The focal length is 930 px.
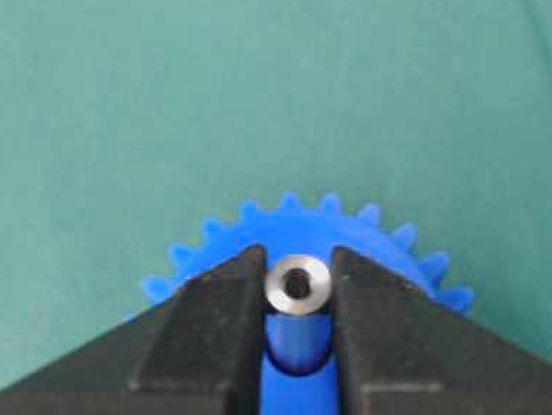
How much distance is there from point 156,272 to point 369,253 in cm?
7.0

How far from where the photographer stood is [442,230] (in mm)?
240

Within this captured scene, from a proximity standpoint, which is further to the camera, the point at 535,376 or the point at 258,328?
the point at 258,328

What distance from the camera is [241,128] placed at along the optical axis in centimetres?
25.6

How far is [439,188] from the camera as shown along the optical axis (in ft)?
0.80

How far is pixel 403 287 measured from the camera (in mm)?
128

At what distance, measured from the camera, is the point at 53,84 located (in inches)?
10.46

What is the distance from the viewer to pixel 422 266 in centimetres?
20.3

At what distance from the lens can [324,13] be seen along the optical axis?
270mm

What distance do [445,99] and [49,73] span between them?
111 millimetres

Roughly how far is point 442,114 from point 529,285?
53 mm

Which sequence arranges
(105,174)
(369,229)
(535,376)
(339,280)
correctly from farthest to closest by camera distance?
(105,174) > (369,229) > (339,280) > (535,376)

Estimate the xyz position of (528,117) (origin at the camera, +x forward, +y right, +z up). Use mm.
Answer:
(252, 68, 24)

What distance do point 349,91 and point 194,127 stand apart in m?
0.04

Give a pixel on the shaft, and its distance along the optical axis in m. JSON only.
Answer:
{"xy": [298, 285], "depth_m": 0.145}

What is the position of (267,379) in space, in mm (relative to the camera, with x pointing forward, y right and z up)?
(179, -2, -33)

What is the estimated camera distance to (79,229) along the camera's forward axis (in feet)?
0.81

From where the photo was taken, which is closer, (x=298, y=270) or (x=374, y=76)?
(x=298, y=270)
